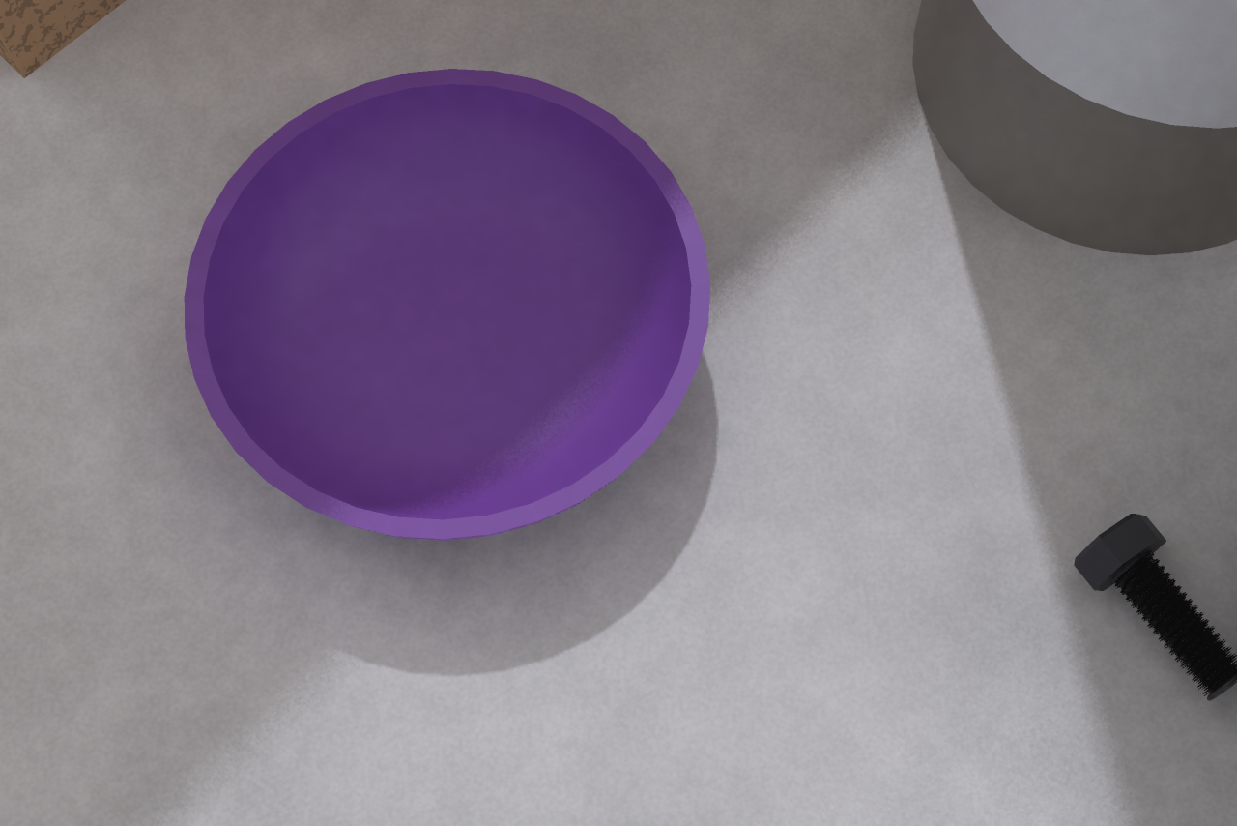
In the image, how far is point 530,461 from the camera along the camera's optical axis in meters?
0.30

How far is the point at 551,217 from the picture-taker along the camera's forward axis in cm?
32.1

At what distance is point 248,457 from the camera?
0.29 meters

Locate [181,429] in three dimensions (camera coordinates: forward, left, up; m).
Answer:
(0.312, 0.071, -0.003)

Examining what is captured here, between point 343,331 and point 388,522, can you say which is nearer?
point 388,522

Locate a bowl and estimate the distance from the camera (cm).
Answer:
(446, 304), 31.6 cm

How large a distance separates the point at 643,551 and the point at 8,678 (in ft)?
0.33

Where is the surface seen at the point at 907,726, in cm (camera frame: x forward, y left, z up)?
(29.1, -4.4, -4.8)

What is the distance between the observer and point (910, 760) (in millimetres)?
289

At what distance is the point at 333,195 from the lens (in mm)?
319

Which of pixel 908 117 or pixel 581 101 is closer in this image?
pixel 581 101

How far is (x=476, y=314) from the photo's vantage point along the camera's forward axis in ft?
1.03

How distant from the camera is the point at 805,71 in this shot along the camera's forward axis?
1.111 feet

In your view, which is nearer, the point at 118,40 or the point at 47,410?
the point at 47,410

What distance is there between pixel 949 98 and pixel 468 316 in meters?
0.09

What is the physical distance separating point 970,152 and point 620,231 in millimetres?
61

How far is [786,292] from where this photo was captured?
321 millimetres

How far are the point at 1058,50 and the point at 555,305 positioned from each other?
89 mm
